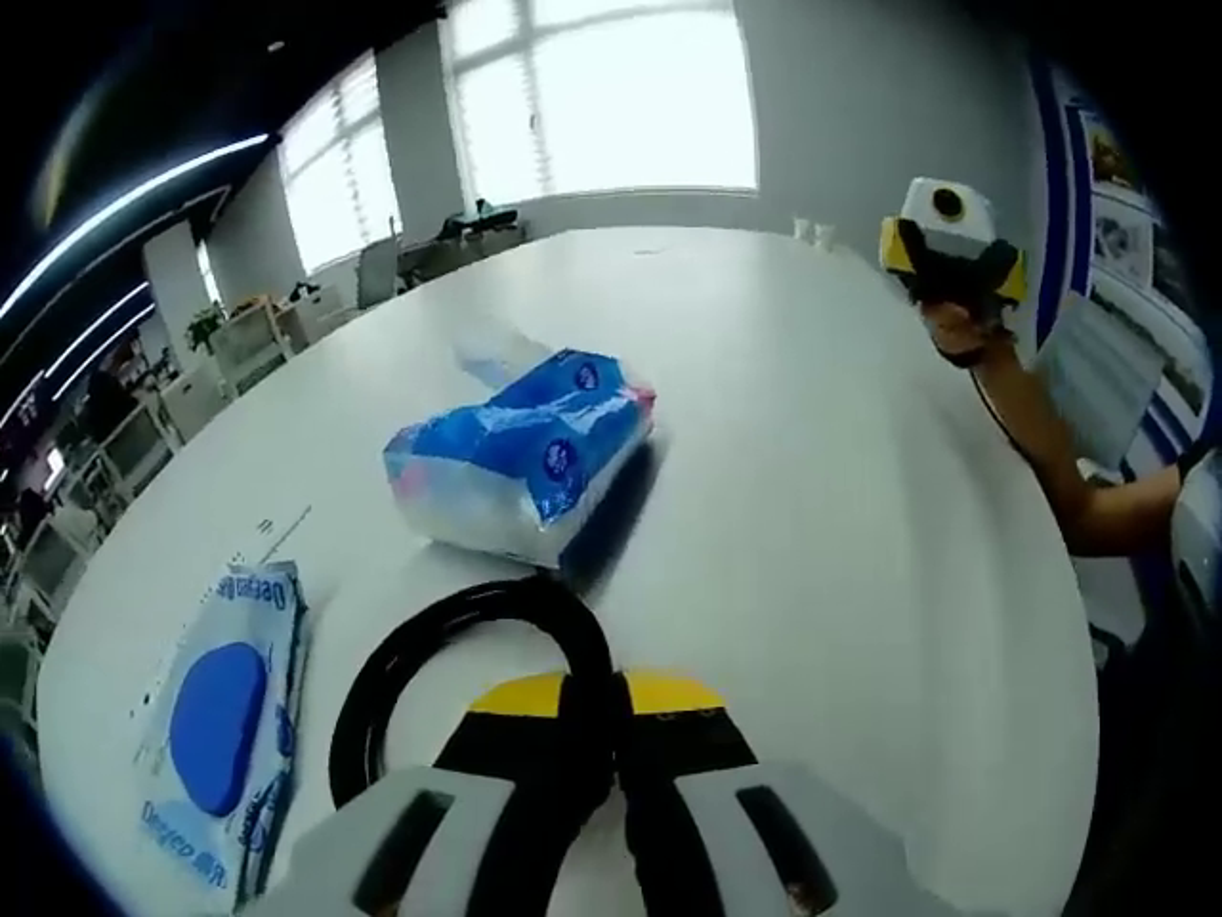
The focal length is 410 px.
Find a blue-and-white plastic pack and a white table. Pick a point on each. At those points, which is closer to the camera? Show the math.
Blue-and-white plastic pack: pixel (522, 455), depth: about 17.0 cm
White table: pixel (821, 497), depth: about 21.2 cm
Depths: 17.0 < 21.2
Answer: blue-and-white plastic pack
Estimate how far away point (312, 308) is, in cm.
215.2
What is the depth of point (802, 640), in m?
0.151
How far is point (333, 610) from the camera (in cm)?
18.6
